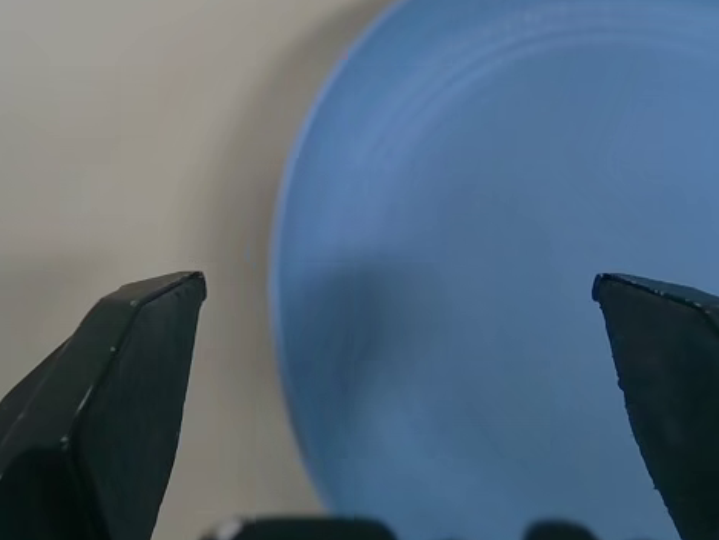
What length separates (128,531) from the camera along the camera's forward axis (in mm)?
71

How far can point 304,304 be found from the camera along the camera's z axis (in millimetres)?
137

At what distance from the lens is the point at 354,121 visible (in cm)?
14.8

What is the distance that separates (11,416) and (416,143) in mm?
113

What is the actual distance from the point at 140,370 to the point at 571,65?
0.137 m

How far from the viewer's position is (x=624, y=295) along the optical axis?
3.89 inches

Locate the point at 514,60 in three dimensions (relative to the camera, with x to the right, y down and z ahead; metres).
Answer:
(0.041, -0.056, 0.159)

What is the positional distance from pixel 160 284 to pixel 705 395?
0.076 m

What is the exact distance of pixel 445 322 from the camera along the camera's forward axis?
0.143 metres

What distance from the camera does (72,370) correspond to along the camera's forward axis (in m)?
0.068

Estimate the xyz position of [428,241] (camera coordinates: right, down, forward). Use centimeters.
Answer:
(1.7, -0.7, 14.8)

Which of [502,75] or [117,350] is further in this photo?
[502,75]

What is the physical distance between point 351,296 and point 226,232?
33mm

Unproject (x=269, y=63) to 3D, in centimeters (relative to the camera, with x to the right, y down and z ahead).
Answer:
(-2.4, -5.4, 15.6)

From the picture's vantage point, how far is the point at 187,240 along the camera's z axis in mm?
140

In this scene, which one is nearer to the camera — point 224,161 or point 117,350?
point 117,350

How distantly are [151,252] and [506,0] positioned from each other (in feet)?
0.359

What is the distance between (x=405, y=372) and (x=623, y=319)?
0.053m

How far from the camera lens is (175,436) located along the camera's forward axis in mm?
90

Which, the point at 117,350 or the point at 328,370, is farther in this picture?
the point at 328,370

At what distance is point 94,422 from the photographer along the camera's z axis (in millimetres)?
64
